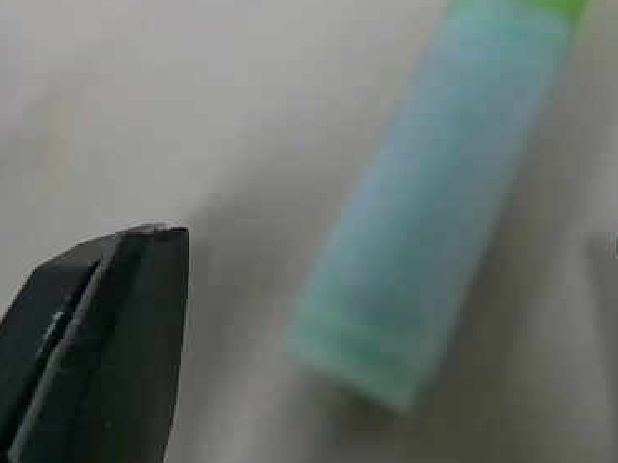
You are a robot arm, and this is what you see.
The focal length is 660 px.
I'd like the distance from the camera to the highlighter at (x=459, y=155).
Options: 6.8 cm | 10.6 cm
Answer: 10.6 cm
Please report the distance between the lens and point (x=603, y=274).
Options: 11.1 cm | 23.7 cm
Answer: 11.1 cm
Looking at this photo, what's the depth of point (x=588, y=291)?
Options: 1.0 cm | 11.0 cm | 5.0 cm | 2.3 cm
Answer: 11.0 cm
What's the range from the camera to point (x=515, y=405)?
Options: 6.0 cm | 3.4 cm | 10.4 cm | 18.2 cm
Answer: 10.4 cm
